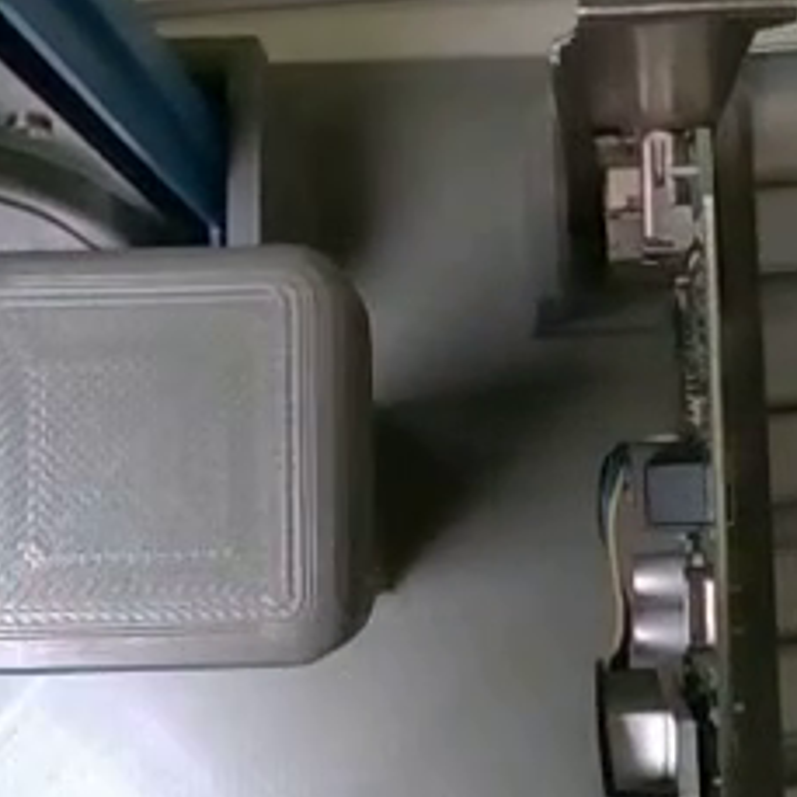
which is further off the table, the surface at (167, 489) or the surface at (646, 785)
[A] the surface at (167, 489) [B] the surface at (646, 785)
A
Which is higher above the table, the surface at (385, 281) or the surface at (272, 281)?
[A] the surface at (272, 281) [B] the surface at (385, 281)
A
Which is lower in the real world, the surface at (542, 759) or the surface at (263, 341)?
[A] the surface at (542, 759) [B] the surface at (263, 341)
A
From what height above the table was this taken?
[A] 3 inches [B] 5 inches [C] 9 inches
C
